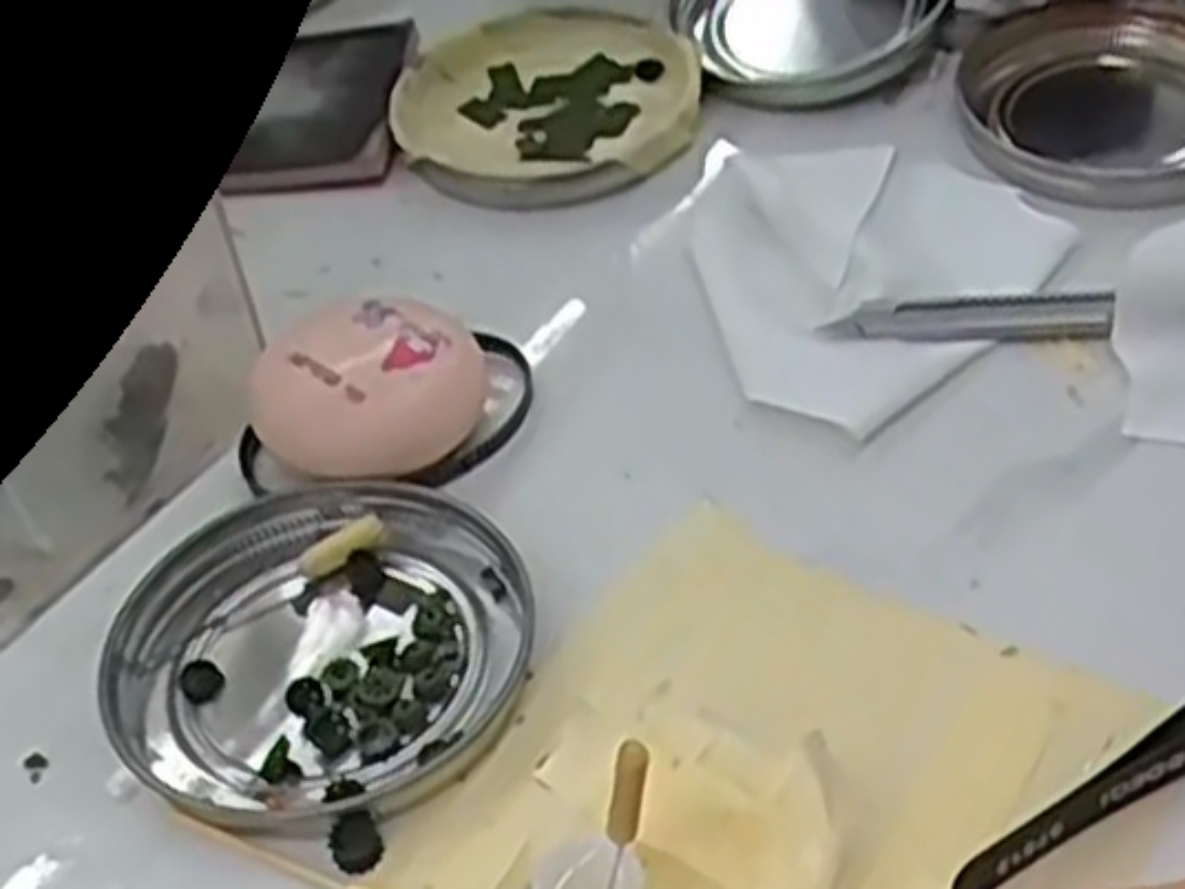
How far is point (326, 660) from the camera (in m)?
0.281
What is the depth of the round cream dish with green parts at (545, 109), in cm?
40.1
